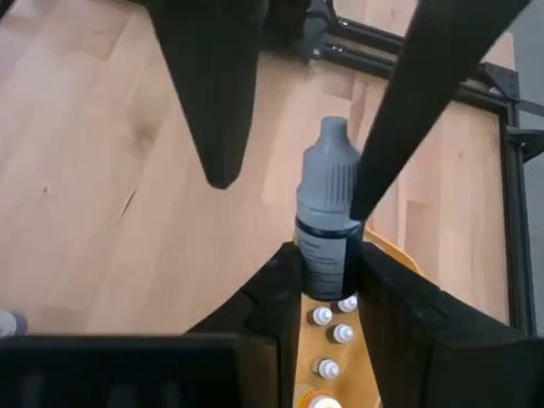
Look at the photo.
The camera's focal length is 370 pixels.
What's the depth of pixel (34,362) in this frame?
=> about 3.6 cm
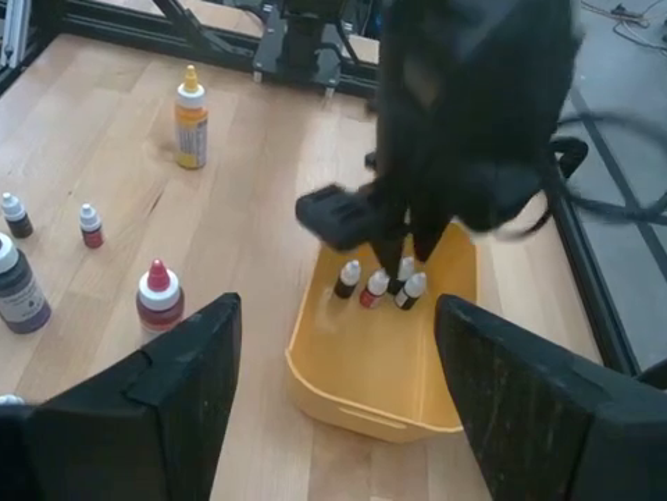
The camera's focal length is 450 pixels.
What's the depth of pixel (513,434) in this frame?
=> about 7.8 cm
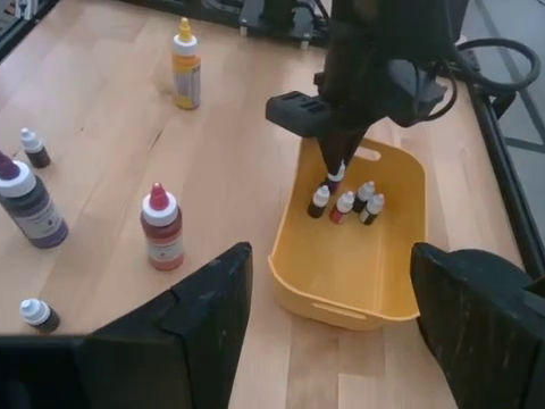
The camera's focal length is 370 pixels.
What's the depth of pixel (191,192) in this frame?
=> about 43.2 cm
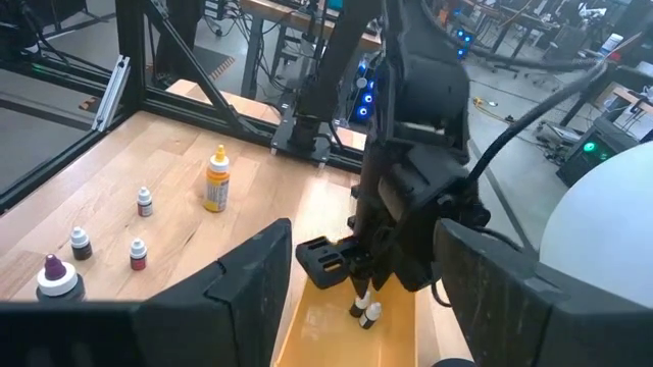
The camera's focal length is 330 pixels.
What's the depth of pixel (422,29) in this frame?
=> about 29.5 cm
